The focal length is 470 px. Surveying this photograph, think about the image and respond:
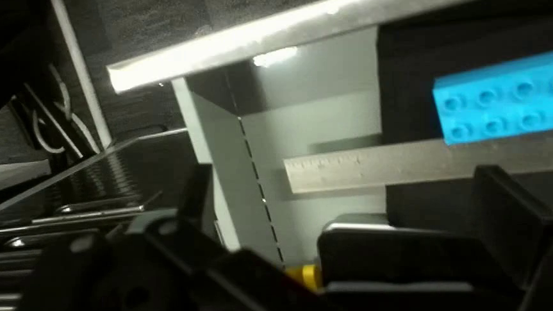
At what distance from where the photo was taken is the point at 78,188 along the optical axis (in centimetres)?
83.0

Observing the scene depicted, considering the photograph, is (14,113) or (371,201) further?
(14,113)

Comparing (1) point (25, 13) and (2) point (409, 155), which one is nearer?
(2) point (409, 155)

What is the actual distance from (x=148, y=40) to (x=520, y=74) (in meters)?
1.251

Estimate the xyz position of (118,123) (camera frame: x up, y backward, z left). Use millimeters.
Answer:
(102, -1482, 505)

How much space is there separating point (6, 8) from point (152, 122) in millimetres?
485

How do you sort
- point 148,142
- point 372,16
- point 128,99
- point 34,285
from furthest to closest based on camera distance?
point 128,99
point 148,142
point 372,16
point 34,285

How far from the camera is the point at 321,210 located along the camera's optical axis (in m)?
0.357

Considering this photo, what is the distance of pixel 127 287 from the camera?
0.109 m

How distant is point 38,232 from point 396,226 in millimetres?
503

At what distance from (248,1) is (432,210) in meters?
1.026

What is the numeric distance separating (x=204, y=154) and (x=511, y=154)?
0.182 metres

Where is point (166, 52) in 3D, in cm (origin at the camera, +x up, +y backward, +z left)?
(6.2, -28.2, 6.7)

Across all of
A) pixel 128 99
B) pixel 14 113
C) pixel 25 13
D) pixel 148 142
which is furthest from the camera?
pixel 14 113

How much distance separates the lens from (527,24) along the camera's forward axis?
0.251 metres

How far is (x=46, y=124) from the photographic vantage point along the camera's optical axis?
1.562 metres

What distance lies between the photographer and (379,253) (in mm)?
325

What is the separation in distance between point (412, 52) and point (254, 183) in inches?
6.01

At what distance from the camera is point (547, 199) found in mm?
276

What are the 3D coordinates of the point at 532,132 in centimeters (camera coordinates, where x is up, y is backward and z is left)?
(1.2, -25.7, -13.7)

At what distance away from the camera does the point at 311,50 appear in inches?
12.42

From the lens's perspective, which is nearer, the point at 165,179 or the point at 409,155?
the point at 409,155

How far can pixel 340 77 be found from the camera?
0.317m
